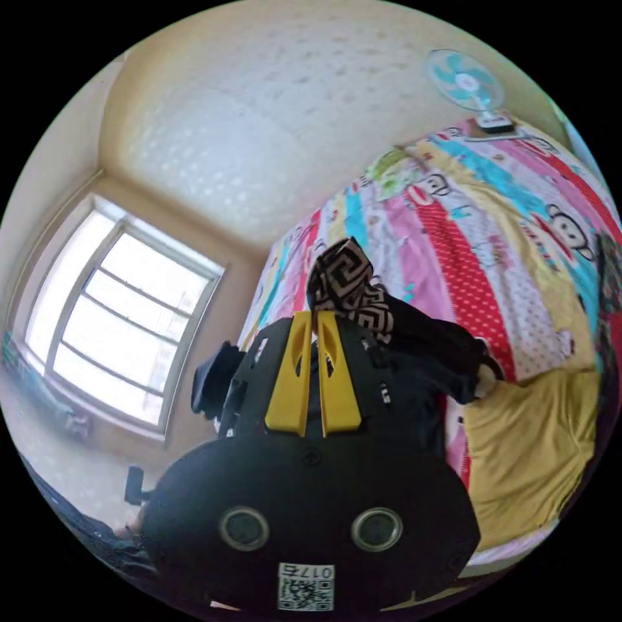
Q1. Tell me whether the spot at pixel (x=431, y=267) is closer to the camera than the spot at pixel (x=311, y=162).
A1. Yes.

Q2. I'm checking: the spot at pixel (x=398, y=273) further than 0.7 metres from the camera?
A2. No.

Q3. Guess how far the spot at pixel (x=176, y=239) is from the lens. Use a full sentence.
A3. Judging by eye, the spot at pixel (x=176, y=239) is 1.442 metres from the camera.

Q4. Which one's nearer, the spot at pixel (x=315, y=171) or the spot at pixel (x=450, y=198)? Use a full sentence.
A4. Out of the spot at pixel (x=315, y=171) and the spot at pixel (x=450, y=198), closest to the camera is the spot at pixel (x=450, y=198).

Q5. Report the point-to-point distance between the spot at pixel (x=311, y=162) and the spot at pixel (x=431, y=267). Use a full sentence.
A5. Measured point to point, the spot at pixel (x=311, y=162) and the spot at pixel (x=431, y=267) are 1.024 metres apart.

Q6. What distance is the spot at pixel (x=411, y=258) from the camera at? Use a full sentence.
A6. The spot at pixel (x=411, y=258) lies at roughly 0.474 metres from the camera.

